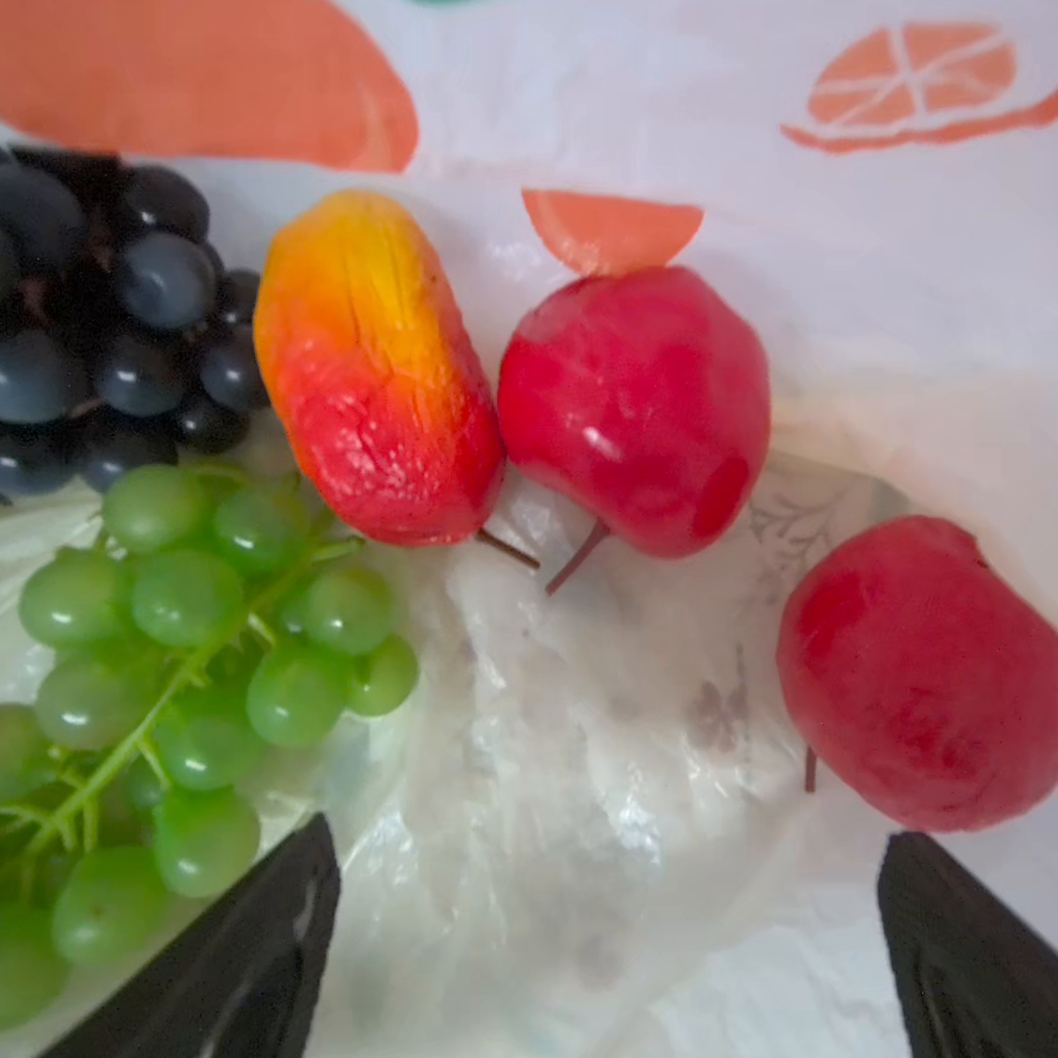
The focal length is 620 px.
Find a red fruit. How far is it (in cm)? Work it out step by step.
Pixel: (935, 685)
Endpoints: (834, 770), (1020, 599)
Size in pixels = sqrt((1020 - 834)**2 + (770 - 599)**2) = 253 px
True size ~ 5.1 cm
Distance from the camera = focal length * true size / size in pixels = 620 * 5.1 / 253 = 12.5 cm
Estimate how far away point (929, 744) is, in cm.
12.1
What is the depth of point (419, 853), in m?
0.15
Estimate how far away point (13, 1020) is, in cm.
11.5
